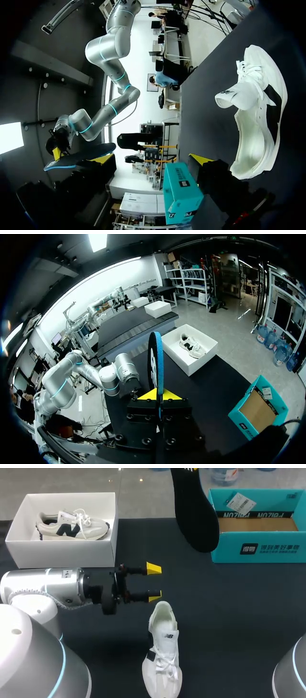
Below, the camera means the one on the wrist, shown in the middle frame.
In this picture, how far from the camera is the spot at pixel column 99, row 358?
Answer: about 115.9 cm
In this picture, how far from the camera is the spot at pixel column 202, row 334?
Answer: about 76.3 cm
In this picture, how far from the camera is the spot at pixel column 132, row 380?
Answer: about 42.2 cm
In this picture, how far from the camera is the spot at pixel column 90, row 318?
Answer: about 113.2 cm
